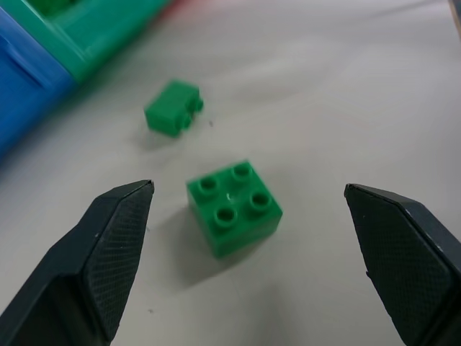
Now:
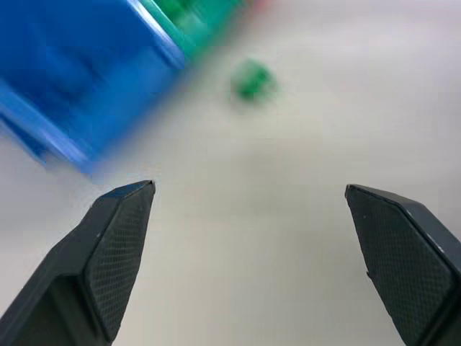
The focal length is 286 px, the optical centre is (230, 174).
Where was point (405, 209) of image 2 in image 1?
on the gripper
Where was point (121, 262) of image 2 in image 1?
on the gripper
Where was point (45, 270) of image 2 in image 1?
on the gripper
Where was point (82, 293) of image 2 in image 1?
on the gripper
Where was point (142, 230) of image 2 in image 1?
on the gripper
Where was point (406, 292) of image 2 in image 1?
on the gripper
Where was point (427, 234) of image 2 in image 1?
on the gripper
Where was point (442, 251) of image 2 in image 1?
on the gripper
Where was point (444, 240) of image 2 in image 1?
on the gripper
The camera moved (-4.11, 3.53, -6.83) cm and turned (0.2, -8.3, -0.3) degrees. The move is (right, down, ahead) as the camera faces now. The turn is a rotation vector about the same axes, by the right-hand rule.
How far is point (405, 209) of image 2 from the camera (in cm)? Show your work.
In image 1: it moves with the camera, so can't triangulate
Depth ≈ 7.1 cm
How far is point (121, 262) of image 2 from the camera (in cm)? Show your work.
In image 1: it moves with the camera, so can't triangulate
Depth ≈ 7.1 cm
